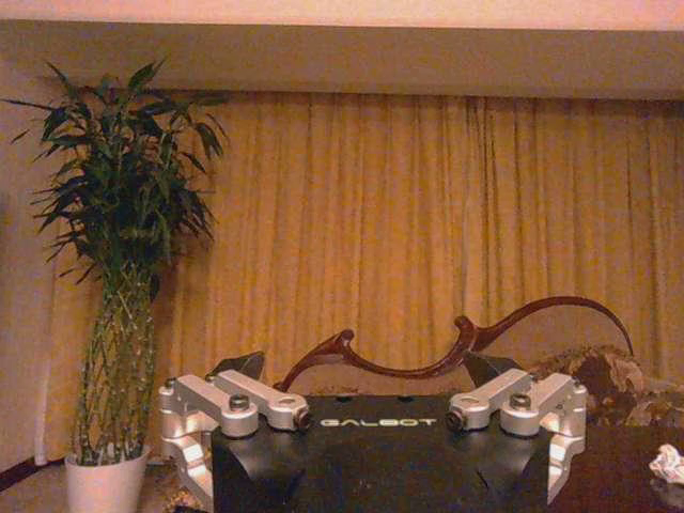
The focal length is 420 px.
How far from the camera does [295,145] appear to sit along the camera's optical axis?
2641 millimetres

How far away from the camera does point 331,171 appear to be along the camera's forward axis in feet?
8.599

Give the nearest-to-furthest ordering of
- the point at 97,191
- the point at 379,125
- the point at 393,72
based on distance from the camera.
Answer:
1. the point at 97,191
2. the point at 393,72
3. the point at 379,125

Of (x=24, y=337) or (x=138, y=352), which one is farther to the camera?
(x=24, y=337)

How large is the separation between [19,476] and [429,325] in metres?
2.456

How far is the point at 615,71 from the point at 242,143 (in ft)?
7.062

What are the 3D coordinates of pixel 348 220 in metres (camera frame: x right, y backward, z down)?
(0.033, -2.592, -0.252)

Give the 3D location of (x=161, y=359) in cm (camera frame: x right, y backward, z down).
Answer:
(-107.2, -247.1, 57.9)

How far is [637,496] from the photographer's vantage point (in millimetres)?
532

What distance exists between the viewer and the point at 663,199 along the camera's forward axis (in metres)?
2.603

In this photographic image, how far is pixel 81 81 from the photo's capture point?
250.4 centimetres

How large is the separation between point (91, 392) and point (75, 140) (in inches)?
43.55

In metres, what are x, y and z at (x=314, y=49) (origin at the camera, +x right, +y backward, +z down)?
(-0.144, -2.092, -1.061)

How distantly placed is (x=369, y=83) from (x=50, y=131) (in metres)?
1.706

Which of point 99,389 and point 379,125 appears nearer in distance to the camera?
point 99,389

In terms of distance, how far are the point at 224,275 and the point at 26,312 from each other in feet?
3.621

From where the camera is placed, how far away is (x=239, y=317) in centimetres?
255.5

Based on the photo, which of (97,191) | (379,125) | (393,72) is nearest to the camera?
(97,191)

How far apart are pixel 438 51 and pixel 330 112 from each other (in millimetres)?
812

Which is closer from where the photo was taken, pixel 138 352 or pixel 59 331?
pixel 138 352

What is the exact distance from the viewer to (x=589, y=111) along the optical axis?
267.5cm

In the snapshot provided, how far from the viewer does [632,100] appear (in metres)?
2.687

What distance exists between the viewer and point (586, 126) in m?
2.663
